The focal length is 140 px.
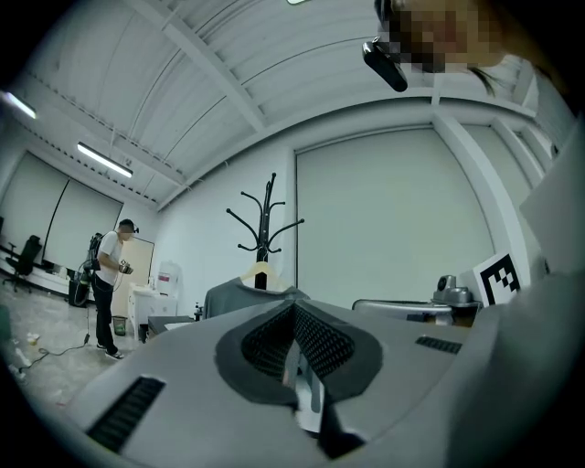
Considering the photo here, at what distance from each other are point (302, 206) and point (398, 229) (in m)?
0.784

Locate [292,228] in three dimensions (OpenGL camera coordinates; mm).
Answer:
(2, 39, -1115)

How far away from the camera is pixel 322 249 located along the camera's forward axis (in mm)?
1020

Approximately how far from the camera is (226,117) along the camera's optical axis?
122.4cm

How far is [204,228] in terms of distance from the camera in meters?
1.507

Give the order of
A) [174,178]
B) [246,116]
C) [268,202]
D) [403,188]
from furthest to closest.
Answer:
[174,178], [246,116], [403,188], [268,202]

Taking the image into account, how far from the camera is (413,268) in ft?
2.340

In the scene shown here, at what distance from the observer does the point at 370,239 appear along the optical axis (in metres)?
0.893

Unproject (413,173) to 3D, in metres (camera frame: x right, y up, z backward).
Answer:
(0.977, 0.483, -0.850)

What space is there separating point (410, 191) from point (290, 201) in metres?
0.970

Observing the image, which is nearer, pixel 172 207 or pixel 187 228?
pixel 187 228

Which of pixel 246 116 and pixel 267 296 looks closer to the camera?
pixel 267 296

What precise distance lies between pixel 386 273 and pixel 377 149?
3.557 feet

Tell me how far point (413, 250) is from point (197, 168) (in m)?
2.880

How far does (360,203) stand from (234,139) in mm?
1713

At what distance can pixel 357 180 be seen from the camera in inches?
41.36

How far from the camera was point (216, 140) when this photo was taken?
4.918 ft

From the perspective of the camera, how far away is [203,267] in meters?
1.299

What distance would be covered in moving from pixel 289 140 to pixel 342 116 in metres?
0.597

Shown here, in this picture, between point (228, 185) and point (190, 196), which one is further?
point (190, 196)

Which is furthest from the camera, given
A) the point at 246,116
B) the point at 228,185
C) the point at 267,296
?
the point at 228,185

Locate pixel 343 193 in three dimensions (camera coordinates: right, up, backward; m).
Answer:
(0.417, 0.327, -1.077)

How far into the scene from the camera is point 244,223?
636mm
